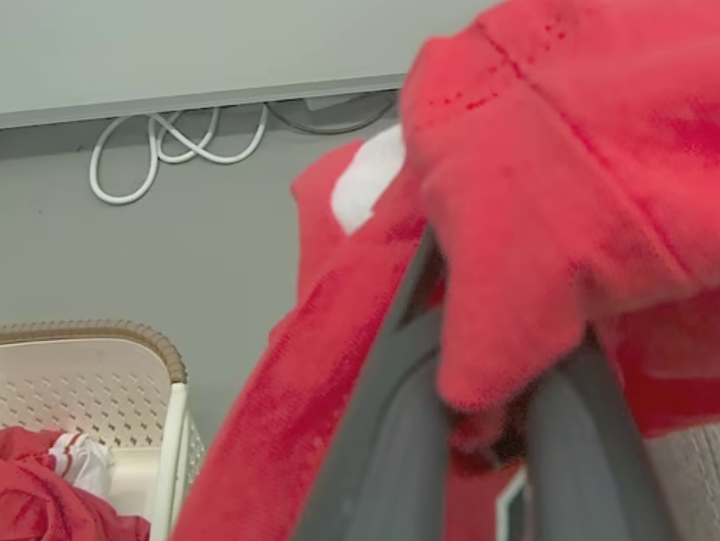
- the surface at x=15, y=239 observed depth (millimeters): 810
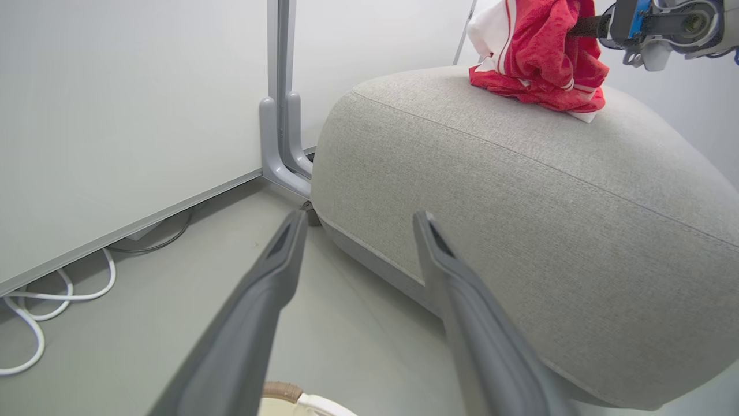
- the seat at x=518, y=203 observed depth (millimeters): 293
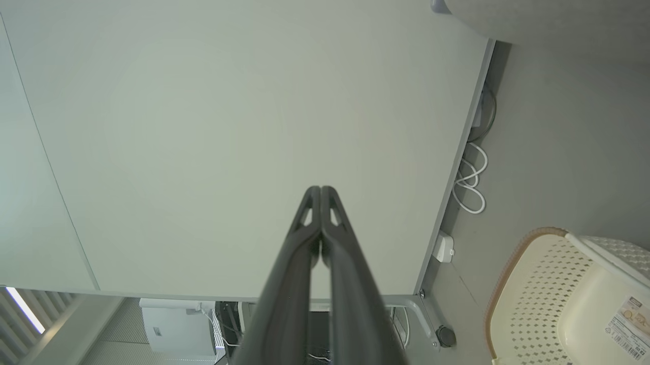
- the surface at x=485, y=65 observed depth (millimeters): 605
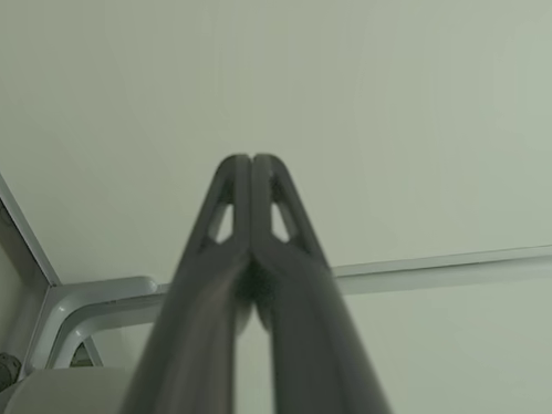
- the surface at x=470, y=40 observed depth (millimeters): 634
